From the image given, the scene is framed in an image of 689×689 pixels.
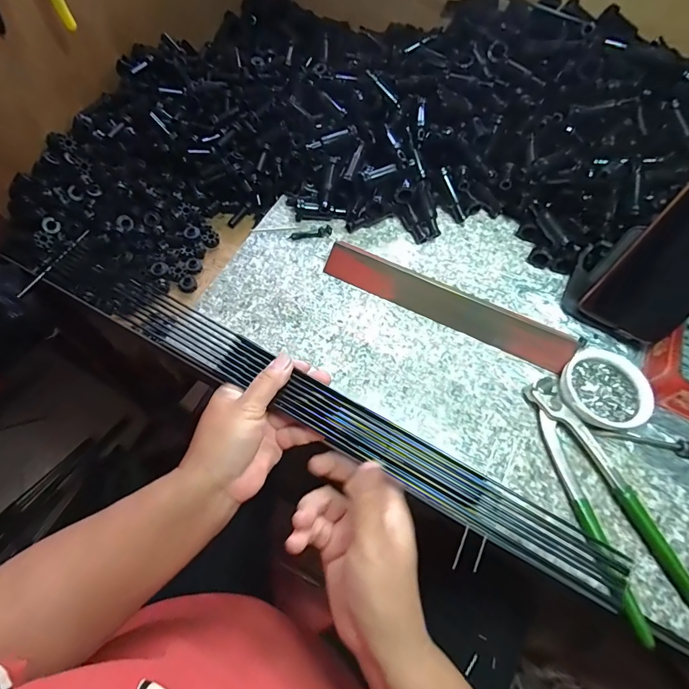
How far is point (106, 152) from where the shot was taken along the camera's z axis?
1.446ft

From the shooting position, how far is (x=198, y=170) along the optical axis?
1.575 ft

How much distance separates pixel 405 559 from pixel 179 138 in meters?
0.497

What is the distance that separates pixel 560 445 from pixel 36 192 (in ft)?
1.969

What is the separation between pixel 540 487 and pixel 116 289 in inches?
18.46

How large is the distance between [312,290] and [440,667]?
1.066ft

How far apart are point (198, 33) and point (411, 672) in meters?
0.780

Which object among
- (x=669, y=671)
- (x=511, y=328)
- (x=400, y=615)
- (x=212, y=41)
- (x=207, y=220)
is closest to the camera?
(x=400, y=615)

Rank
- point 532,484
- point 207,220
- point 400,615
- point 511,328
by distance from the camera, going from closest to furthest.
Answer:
point 400,615, point 532,484, point 511,328, point 207,220

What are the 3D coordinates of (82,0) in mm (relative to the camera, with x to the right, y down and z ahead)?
(-289, -379, 393)

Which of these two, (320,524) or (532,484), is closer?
(320,524)

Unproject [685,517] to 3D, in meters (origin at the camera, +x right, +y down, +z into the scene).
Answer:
(0.284, 0.143, 0.394)

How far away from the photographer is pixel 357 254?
0.454m

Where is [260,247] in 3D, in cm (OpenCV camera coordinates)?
(-10.1, -11.6, 46.2)

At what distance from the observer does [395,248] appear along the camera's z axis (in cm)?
48.7

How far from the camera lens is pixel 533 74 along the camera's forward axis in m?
0.495

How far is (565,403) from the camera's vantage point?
409 mm

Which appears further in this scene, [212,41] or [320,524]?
[212,41]

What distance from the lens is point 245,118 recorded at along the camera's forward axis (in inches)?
19.30

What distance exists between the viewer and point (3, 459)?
1.061m

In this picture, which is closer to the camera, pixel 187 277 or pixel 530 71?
pixel 187 277

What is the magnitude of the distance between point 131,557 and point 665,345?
1.632ft

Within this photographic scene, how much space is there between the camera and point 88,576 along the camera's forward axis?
268 millimetres
